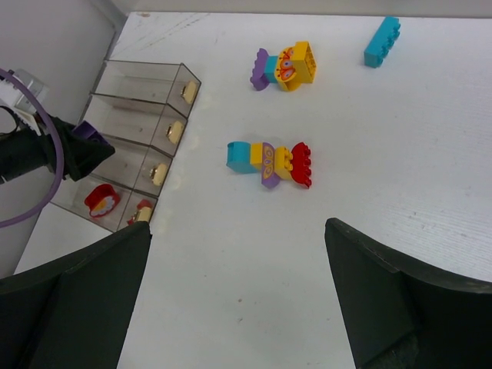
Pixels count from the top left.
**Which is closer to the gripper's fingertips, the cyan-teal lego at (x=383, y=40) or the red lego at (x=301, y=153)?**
The red lego.

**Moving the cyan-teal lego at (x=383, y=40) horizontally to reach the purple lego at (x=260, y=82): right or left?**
Left.

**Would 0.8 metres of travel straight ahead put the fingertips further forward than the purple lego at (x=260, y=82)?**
Yes.

